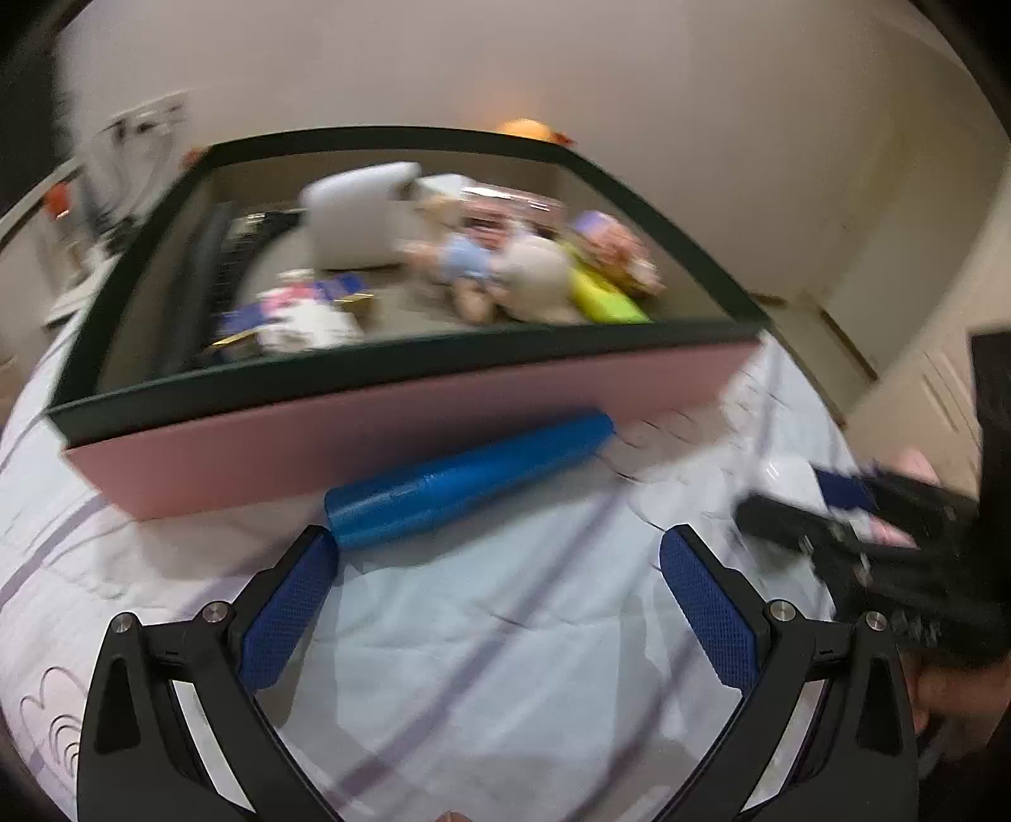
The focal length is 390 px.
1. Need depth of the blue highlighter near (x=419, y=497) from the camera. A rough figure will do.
Close to 0.11 m.
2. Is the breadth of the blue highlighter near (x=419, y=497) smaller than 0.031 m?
yes
